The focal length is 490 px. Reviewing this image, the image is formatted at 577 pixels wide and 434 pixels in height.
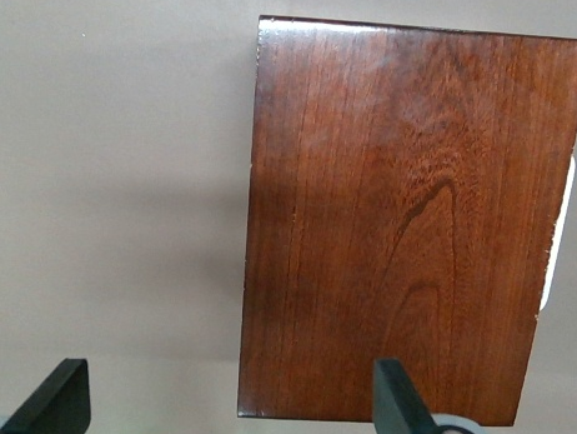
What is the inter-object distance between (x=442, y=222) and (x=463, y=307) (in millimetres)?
80

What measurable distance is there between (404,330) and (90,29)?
462 millimetres

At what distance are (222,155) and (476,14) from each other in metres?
0.338

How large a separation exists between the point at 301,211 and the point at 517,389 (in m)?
0.259

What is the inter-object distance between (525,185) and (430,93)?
0.111 metres

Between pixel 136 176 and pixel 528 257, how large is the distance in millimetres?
428

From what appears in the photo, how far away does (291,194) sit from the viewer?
38.6cm

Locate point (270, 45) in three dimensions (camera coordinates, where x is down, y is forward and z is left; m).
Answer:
(-0.127, 0.352, 0.014)

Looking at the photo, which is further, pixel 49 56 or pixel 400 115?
pixel 49 56

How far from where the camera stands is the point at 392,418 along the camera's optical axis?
129 mm

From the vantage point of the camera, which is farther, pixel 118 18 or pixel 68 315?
pixel 68 315

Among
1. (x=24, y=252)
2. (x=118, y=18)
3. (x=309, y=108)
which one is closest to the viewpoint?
(x=309, y=108)

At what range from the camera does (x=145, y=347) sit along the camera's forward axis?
0.646 m

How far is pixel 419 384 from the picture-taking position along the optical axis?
17.48 inches

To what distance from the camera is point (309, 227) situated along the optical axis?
0.395 m

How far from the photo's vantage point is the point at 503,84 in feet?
1.228

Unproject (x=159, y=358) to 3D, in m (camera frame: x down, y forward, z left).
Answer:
(0.189, 0.652, 0.175)

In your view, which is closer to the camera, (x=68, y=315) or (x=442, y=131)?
(x=442, y=131)

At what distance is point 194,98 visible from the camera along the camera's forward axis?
0.561 m

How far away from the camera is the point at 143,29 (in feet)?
1.754

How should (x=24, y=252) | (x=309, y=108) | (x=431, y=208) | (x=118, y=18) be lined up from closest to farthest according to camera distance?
(x=309, y=108)
(x=431, y=208)
(x=118, y=18)
(x=24, y=252)

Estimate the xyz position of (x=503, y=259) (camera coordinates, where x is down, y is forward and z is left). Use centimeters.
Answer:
(3.5, 41.5, -17.9)

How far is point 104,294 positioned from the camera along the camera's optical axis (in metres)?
0.621
